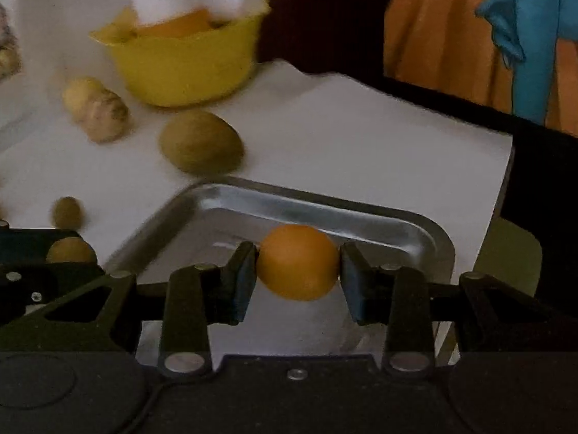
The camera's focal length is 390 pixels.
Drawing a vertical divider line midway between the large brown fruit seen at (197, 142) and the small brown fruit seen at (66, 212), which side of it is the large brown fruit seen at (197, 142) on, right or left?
Right

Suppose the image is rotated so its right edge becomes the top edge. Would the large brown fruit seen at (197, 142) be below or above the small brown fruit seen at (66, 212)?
Above

